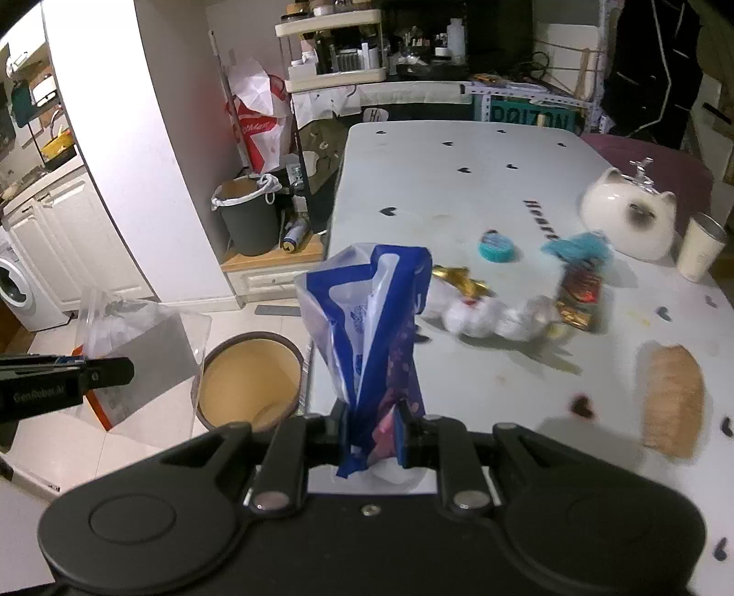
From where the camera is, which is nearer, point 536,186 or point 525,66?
point 536,186

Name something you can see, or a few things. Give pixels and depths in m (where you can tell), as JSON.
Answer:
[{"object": "brown paper wad", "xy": [671, 401]}, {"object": "table", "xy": [458, 192], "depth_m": 0.574}, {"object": "blue bag", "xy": [371, 330], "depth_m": 0.134}]

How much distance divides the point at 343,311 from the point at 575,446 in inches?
10.50

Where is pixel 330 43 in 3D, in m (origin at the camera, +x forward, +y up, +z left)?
(0.818, 0.871, 0.141)

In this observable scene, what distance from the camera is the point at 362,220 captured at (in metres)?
0.527

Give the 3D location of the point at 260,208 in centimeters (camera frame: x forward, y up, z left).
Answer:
(118.2, 41.0, 42.6)

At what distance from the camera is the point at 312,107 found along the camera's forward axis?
94.5cm

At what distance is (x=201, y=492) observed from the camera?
53 mm

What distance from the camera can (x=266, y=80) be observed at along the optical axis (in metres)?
0.927

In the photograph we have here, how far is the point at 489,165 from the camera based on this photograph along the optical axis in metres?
0.650

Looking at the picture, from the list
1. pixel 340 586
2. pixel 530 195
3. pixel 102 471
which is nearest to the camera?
pixel 340 586

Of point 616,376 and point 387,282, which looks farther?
point 616,376

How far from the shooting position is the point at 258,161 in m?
1.222

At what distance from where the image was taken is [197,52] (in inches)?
35.35

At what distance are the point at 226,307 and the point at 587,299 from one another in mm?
1449

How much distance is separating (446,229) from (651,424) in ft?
1.264

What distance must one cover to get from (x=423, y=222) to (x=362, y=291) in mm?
400

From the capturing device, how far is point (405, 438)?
97 millimetres
